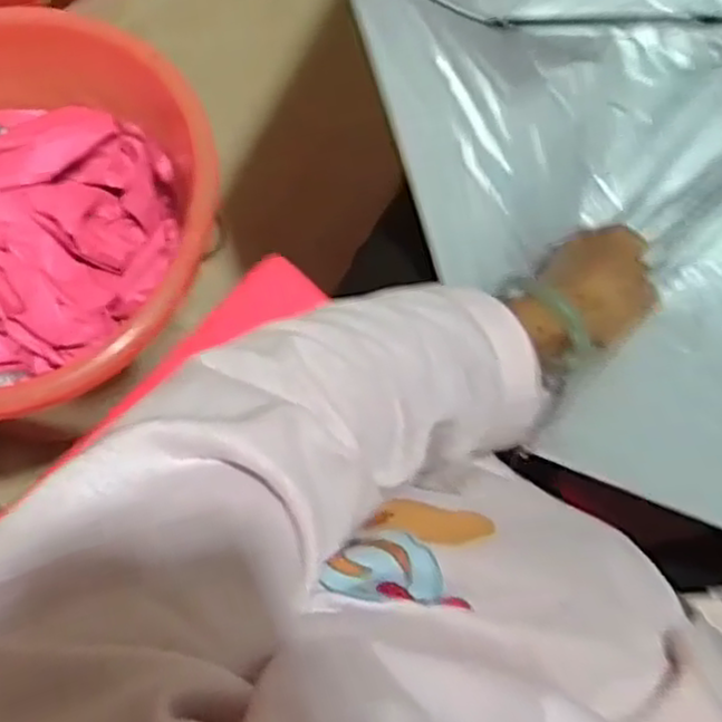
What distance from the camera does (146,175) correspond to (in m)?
0.76

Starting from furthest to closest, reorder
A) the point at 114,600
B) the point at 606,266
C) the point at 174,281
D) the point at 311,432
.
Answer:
the point at 174,281, the point at 606,266, the point at 311,432, the point at 114,600

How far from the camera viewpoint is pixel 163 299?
0.60 meters

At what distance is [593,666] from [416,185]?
0.28 meters

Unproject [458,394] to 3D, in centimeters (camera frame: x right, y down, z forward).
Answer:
(4.5, 1.3, 42.8)

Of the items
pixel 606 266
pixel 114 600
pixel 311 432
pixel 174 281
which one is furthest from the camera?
pixel 174 281

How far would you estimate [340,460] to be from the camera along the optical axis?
0.35 m

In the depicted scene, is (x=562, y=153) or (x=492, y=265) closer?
(x=492, y=265)

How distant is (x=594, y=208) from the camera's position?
61.2 centimetres

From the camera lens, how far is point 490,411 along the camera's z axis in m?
0.44

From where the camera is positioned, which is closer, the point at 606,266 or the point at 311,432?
the point at 311,432

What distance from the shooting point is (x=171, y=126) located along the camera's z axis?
659mm

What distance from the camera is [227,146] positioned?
3.628 ft

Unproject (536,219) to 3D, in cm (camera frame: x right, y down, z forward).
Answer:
(12.1, -10.7, 58.4)

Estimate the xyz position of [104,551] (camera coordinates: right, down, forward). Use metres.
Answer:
(-0.081, 0.058, 0.241)

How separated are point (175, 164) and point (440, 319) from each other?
38.3 cm

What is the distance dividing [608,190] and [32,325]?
0.48 meters

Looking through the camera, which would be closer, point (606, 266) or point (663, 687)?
point (663, 687)

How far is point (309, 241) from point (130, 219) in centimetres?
27.0

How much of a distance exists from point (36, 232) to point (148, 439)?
18.57 inches

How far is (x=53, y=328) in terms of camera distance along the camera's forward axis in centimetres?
64.7

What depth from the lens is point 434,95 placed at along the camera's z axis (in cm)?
53.7

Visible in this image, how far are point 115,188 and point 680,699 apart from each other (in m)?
0.60
